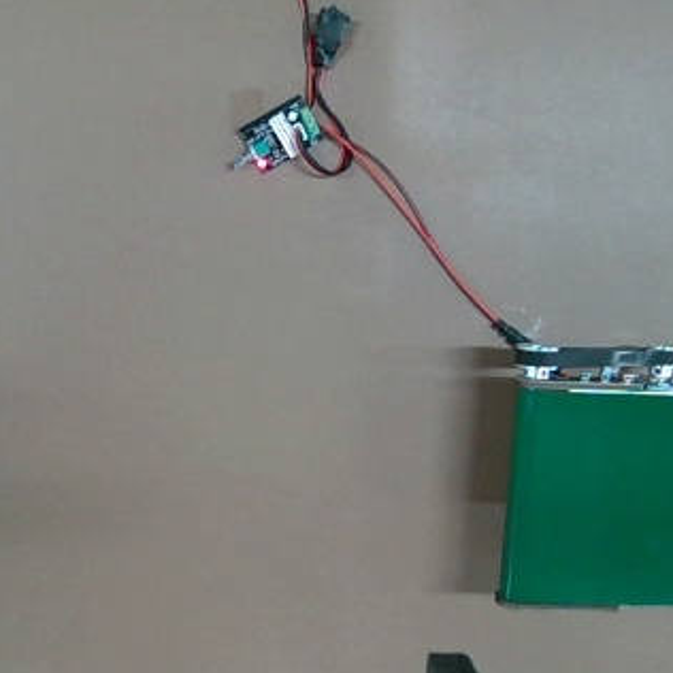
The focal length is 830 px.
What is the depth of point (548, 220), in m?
0.59
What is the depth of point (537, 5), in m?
0.57
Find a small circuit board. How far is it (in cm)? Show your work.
Pixel: (284, 130)
Edges: (233, 162), (315, 116)
Apparent span = √((315 - 233)² + (162 - 116)²) = 94 px
Actual span ≈ 6.4 cm
Depth = focal length × actual span / apparent span = 830 × 6.4 / 94 = 56.5 cm
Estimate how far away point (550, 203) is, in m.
0.59
